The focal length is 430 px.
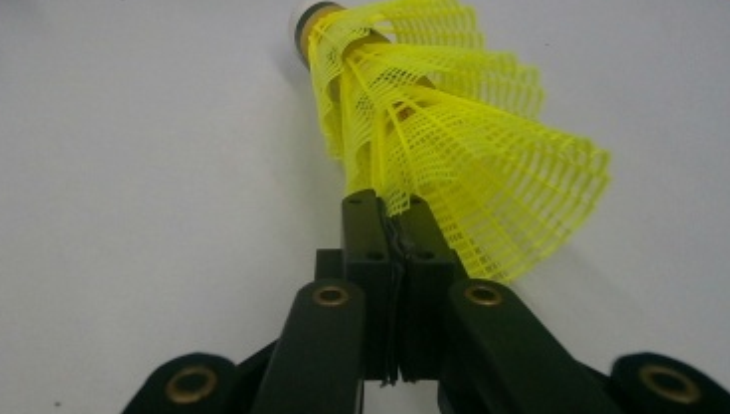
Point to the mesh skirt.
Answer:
(478,176)

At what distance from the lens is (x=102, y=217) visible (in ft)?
0.46

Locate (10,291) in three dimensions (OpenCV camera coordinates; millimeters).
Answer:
(-105, 25, 123)

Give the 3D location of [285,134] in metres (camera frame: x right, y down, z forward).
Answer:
(-0.031, -0.028, 0.167)

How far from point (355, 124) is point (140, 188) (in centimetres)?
8.4

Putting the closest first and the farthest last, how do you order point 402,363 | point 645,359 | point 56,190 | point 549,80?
point 645,359 → point 402,363 → point 56,190 → point 549,80

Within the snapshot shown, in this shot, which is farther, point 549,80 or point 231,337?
point 549,80

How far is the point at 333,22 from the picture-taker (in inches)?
5.79

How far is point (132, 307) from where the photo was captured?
12.4 centimetres

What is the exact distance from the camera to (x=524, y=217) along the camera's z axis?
138mm

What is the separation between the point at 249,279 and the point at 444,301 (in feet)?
0.25

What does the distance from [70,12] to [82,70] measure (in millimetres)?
45

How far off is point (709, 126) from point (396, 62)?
16.6 centimetres

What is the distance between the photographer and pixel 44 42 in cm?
18.2

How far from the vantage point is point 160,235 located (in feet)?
0.45

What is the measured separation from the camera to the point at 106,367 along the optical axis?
0.12 metres

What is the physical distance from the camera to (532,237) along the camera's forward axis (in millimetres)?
139

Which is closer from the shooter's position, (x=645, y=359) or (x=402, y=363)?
(x=645, y=359)
